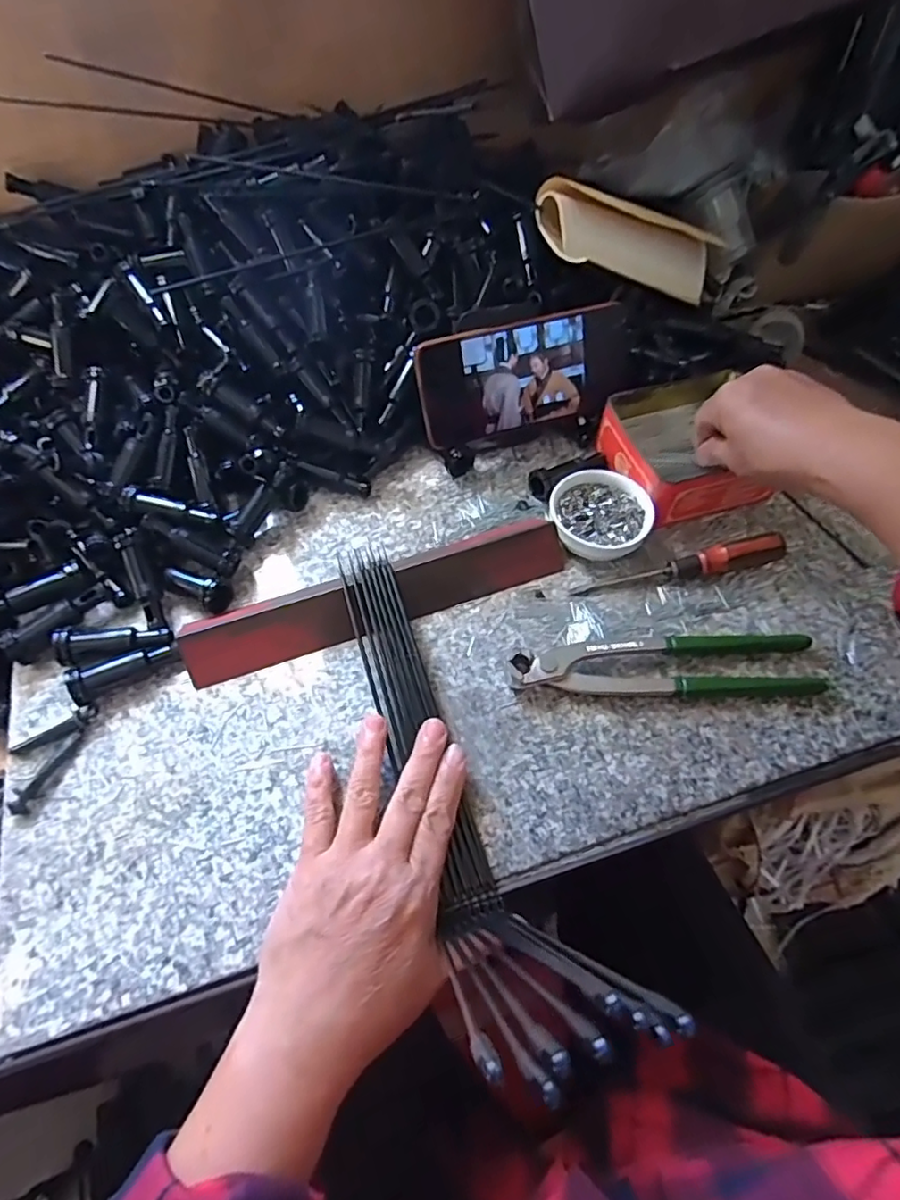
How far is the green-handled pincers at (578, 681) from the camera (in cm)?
37.8
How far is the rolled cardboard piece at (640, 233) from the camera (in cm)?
52.3
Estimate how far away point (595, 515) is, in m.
0.42
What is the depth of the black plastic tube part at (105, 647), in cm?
37.4
